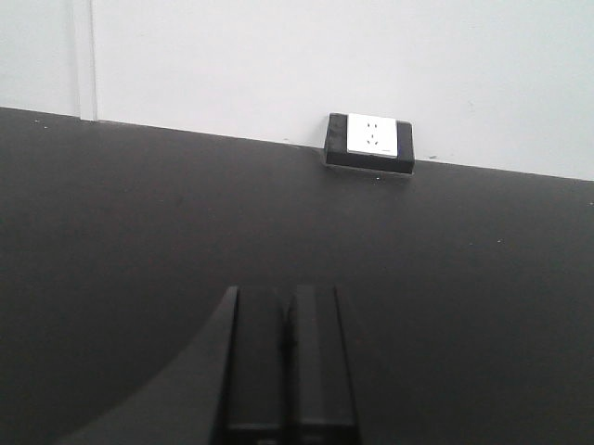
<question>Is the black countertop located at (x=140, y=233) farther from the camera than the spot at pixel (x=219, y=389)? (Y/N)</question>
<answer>Y</answer>
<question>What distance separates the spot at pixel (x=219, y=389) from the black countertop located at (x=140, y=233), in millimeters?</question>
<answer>441 mm</answer>
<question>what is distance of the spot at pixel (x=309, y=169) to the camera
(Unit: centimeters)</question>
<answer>74.4 cm</answer>
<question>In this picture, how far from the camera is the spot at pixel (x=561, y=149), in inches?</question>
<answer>33.0 in</answer>
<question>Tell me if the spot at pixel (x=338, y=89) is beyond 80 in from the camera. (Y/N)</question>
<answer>N</answer>
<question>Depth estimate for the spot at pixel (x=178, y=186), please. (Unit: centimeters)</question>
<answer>61.9 cm</answer>
